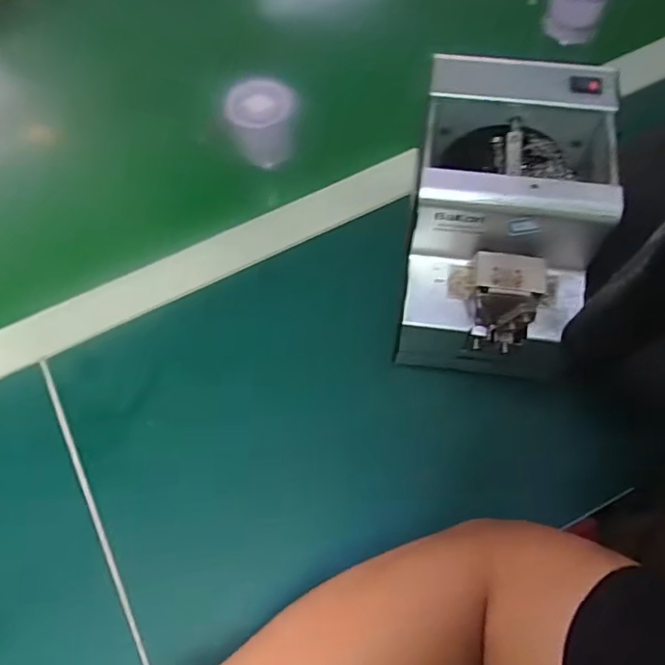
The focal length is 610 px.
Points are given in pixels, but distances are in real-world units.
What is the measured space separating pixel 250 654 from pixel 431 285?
0.253 metres

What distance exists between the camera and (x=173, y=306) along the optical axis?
1.649 feet

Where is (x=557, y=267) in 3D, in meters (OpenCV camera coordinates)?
(0.153, -0.044, 0.414)

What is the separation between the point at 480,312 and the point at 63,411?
32.5 centimetres

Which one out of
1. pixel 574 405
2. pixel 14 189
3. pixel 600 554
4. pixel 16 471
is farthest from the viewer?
pixel 14 189

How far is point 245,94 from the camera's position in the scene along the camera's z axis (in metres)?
0.536

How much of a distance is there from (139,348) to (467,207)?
0.282 meters

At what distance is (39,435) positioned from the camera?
0.468 m

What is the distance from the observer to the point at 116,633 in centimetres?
41.4

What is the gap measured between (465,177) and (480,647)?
266 mm

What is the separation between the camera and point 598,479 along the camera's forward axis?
413 millimetres

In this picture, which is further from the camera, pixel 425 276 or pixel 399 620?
pixel 425 276

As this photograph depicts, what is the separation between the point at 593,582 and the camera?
0.280 meters

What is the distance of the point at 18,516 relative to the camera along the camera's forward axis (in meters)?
0.449

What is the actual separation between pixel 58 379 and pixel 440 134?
349 millimetres

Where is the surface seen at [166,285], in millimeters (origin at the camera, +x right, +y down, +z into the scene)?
(-141, -40, 514)

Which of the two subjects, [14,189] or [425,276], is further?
[14,189]

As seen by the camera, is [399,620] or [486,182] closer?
[399,620]

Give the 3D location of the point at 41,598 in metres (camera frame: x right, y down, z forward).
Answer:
(-0.205, 0.188, 0.429)

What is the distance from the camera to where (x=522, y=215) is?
37.1 cm

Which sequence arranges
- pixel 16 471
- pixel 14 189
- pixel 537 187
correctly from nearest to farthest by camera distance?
pixel 537 187 < pixel 16 471 < pixel 14 189

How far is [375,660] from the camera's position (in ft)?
1.077

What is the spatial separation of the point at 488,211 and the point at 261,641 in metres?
0.285
